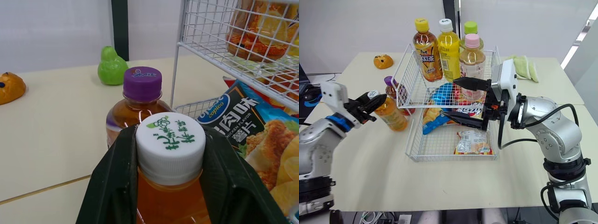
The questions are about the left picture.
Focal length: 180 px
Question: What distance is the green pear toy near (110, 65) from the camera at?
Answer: Roughly 16.6 in from the viewpoint.

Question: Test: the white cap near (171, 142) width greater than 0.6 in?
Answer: Yes

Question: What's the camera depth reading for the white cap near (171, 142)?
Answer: I'd say 3.0 in.

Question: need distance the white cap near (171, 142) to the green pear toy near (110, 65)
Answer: Roughly 14.9 in.

